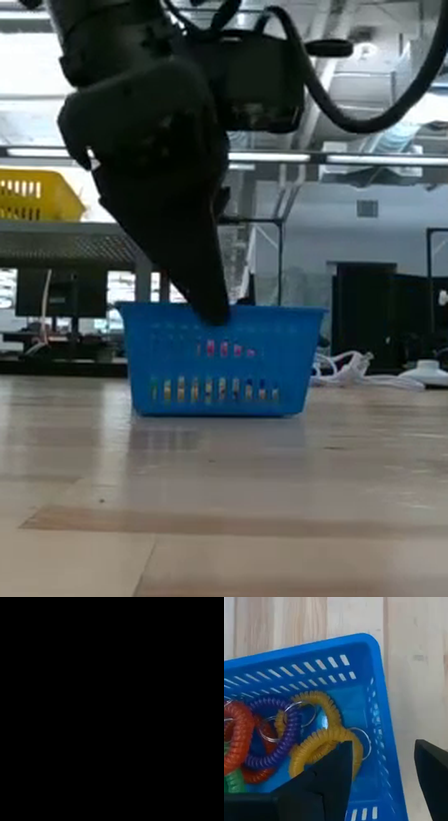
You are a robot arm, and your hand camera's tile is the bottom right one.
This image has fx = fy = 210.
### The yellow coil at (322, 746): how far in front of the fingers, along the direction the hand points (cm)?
It's 3.5 cm.

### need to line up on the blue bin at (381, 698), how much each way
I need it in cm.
The move is 0.3 cm to the left and 2.6 cm up.

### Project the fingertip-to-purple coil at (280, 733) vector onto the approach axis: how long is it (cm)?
Looks like 4.2 cm.

